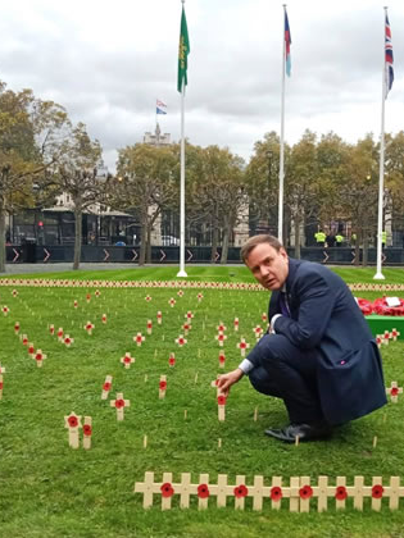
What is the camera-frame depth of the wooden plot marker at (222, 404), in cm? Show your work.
Edges: (222, 392), (220, 421)
True span across the view ≈ 26.5 cm
Span in the image = sqrt((222 - 220)^2 + (421 - 392)^2) = 29 px
Focal length ≈ 610 px
Distance = focal length * true span / span in the image = 610 * 26.5 / 29 = 557.4 cm
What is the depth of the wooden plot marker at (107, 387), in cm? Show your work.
Edges: (108, 375), (104, 400)
True span across the view ≈ 24.6 cm
Span in the image = sqrt((108 - 104)^2 + (400 - 375)^2) = 25 px
Distance = focal length * true span / span in the image = 610 * 24.6 / 25 = 600.2 cm
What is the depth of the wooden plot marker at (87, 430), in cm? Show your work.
Edges: (87, 416), (87, 449)
True span across the view ≈ 25.7 cm
Span in the image = 449 - 416 = 33 px
Distance = focal length * true span / span in the image = 610 * 25.7 / 33 = 475.1 cm
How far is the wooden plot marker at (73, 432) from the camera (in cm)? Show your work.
Edges: (72, 411), (75, 448)
True span across the view ≈ 29.4 cm
Span in the image = sqrt((75 - 72)^2 + (448 - 411)^2) = 37 px
Distance = focal length * true span / span in the image = 610 * 29.4 / 37 = 484.7 cm
